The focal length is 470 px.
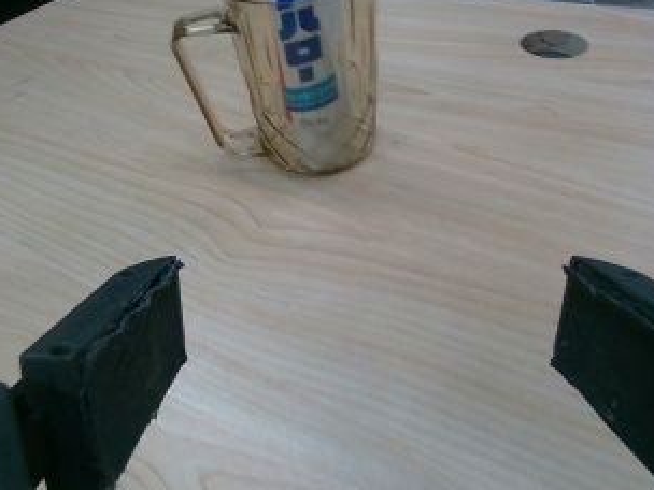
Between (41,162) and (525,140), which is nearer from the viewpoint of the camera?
(525,140)

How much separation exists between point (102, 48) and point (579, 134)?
16.45 inches

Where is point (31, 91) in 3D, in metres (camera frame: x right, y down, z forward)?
(-0.251, -0.131, 0.396)

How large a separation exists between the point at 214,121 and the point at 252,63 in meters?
0.057

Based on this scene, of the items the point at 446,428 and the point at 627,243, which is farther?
the point at 627,243

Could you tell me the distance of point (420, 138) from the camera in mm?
295

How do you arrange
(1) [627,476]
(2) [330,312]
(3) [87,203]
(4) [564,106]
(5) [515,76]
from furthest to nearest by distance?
(5) [515,76], (4) [564,106], (3) [87,203], (2) [330,312], (1) [627,476]

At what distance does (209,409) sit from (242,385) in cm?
1.5

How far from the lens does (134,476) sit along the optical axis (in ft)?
0.559

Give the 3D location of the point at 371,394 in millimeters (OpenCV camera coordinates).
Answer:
(17, 59, 183)

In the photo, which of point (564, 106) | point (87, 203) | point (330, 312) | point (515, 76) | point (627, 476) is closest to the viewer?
point (627, 476)

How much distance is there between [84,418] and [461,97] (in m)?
0.314

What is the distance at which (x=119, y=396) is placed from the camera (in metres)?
0.070

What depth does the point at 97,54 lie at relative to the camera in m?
0.433

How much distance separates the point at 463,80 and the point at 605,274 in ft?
0.944

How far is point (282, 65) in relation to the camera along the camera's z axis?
0.234 m

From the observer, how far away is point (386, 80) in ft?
1.145

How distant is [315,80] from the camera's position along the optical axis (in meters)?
0.240

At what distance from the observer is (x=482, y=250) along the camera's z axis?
22.7cm

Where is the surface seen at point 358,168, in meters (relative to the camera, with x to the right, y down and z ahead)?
(0.019, -0.045, 0.279)

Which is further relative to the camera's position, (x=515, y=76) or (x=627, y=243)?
(x=515, y=76)

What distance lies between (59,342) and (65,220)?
24.1 centimetres

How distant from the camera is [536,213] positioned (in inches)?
9.48
